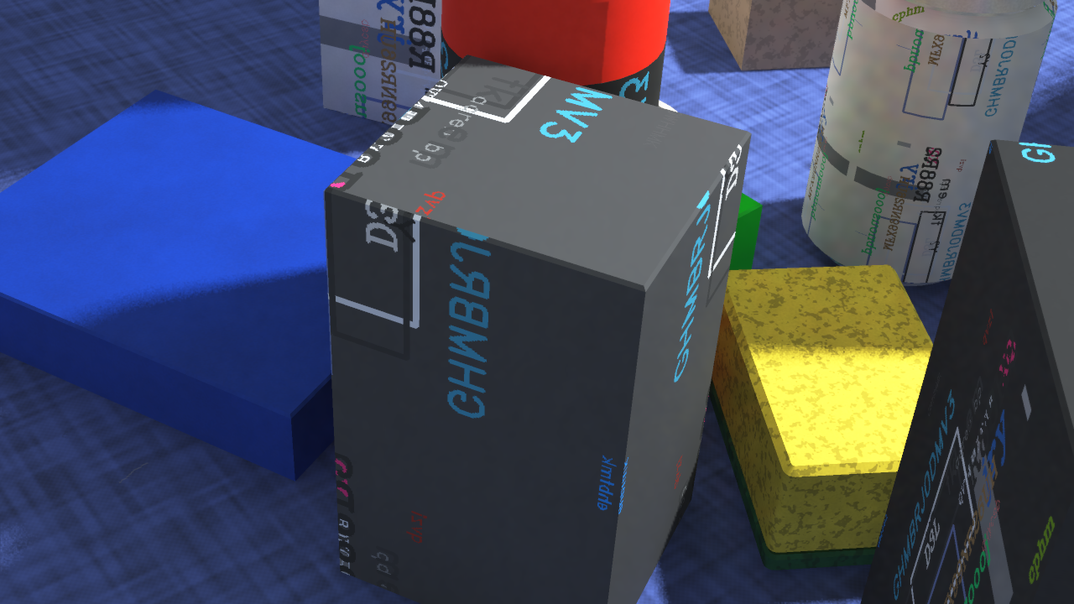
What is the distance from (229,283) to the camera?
451mm

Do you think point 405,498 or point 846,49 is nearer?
point 405,498

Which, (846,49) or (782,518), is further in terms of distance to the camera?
(846,49)

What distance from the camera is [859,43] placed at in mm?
467

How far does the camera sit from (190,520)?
409 millimetres

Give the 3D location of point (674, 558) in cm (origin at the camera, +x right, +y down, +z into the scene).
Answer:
(3.7, 7.0, 40.8)

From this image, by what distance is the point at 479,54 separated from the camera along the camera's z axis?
0.379 m

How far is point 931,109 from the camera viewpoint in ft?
1.513

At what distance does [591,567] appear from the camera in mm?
353

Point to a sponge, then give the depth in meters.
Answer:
(817, 405), 0.402 meters

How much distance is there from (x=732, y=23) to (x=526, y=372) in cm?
34.1

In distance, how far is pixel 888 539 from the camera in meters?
0.360

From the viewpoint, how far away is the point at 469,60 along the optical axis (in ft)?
1.206

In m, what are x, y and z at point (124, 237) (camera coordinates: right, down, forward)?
(-0.129, -0.020, 0.466)

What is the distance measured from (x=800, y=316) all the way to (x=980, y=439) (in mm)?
149

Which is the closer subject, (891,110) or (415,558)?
(415,558)

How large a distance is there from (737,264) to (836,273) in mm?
43

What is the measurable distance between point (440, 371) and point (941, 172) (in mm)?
211
